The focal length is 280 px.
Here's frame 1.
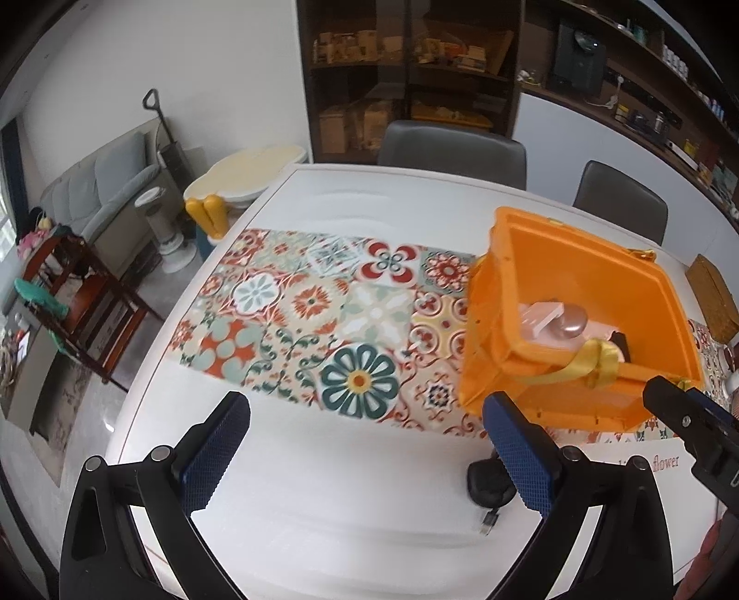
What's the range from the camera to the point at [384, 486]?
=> About 24.7 cm
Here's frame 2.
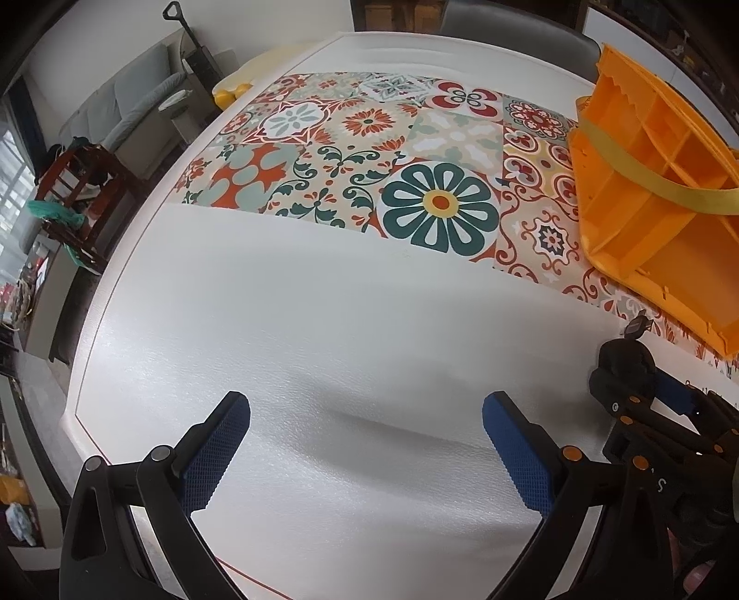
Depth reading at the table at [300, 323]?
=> About 17.7 cm
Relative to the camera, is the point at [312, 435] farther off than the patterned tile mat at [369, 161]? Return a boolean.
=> False
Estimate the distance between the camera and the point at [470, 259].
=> About 18.0 cm
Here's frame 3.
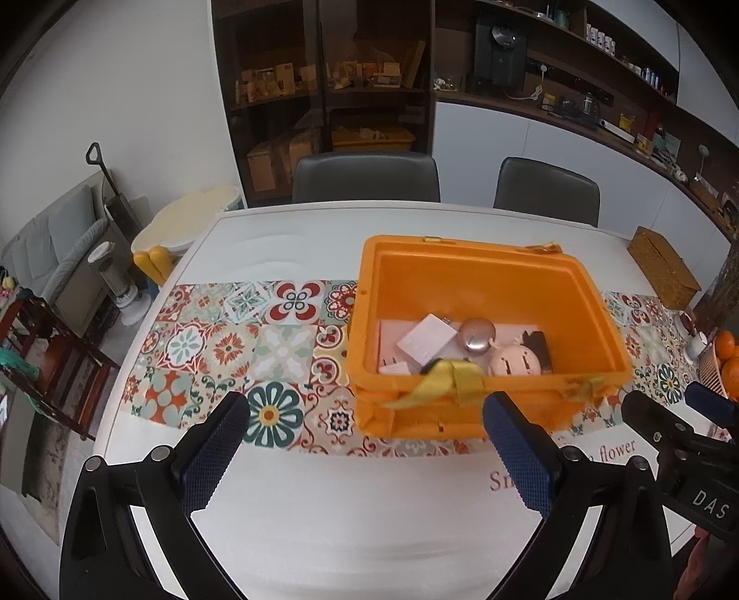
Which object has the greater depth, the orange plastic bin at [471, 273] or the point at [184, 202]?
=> The point at [184, 202]
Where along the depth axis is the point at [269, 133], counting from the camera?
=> About 114.8 cm
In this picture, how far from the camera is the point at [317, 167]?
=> About 65.2 cm
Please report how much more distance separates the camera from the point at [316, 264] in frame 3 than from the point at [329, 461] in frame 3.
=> About 22.6 cm
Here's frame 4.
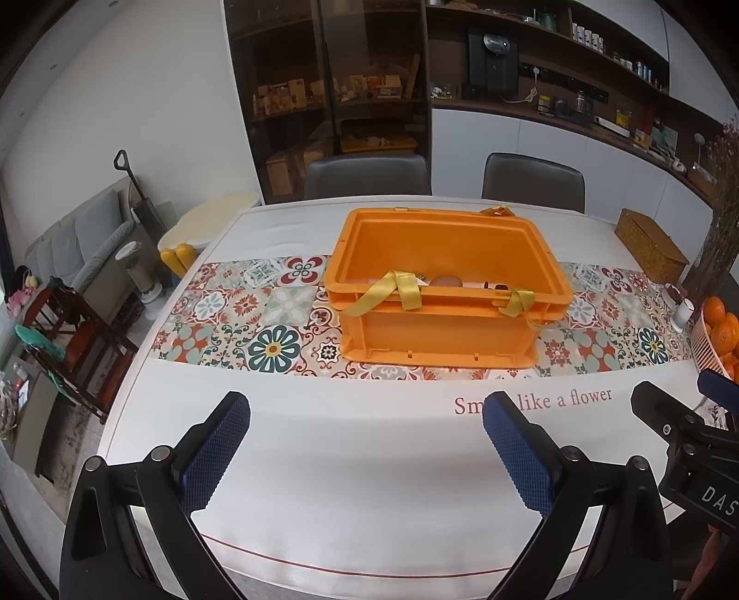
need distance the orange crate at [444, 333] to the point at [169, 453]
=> About 32.8 cm
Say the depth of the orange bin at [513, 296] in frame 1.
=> About 20.1 cm
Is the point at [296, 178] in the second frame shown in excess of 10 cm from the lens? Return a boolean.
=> True
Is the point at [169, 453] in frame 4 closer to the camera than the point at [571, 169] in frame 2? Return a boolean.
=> True
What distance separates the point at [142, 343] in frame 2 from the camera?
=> About 18.6 cm
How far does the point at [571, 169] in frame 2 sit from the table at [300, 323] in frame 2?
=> About 29.2 cm
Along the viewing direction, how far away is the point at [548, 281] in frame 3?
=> About 32.8 cm
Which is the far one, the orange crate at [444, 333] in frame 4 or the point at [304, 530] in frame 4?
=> The orange crate at [444, 333] in frame 4
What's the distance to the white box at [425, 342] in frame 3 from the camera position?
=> About 36.7 cm
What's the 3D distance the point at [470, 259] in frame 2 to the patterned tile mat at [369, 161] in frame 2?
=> About 12.3 cm
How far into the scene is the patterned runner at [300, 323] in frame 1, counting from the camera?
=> About 36.8 cm
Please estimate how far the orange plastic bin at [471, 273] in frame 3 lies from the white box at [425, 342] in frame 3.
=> About 10.8 cm
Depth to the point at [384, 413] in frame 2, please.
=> About 15.3 cm
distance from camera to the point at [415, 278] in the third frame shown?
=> About 35.0 cm
